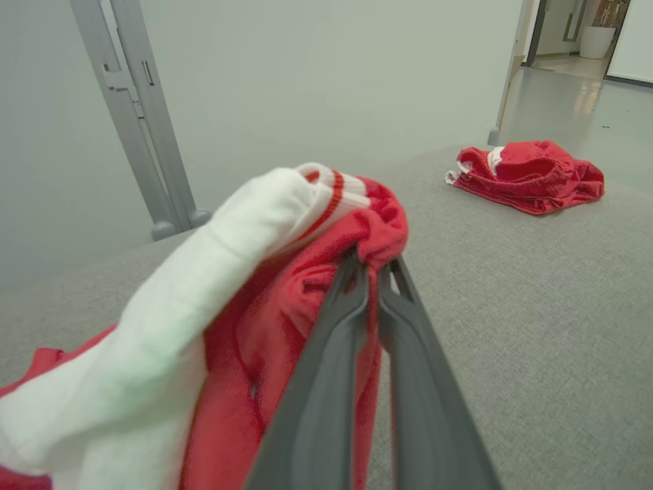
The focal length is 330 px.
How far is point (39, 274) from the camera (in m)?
0.50
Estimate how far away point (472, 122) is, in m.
1.03
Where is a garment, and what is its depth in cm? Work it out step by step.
Pixel: (526, 175)
Edge pixels: (448, 183), (603, 174)
Size in pixels = √((603 − 448)² + (183 − 174)²) = 155 px
True size ≈ 18.7 cm
Depth = focal length × true size / size in pixels = 330 × 18.7 / 155 = 39.8 cm
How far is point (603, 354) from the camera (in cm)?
22.6
